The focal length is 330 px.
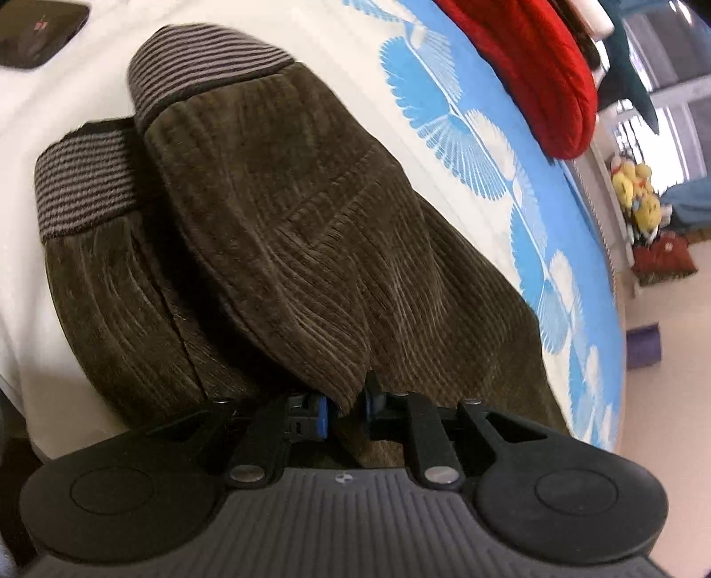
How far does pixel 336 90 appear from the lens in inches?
9.31

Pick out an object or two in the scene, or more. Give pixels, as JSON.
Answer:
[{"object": "brown corduroy pants", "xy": [284, 231]}]

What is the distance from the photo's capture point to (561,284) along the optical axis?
1.754 ft

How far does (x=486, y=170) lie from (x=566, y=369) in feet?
1.207

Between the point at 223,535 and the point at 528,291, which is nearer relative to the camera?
the point at 223,535

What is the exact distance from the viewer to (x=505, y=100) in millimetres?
601

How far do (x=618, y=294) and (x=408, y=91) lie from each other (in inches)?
59.11

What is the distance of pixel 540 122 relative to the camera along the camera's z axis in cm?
65.3

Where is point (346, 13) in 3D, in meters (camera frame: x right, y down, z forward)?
(-0.001, -0.324, 0.277)

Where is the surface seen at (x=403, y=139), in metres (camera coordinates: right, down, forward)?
(0.052, -0.147, 0.282)

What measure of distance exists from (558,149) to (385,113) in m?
0.689

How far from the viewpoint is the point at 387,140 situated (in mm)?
266

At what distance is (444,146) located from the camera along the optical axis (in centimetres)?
33.3

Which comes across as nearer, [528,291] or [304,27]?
[304,27]

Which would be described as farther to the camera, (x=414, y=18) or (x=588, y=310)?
(x=588, y=310)

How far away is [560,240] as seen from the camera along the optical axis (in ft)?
1.959

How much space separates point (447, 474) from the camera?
0.194 ft

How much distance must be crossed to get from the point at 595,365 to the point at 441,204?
2.351ft
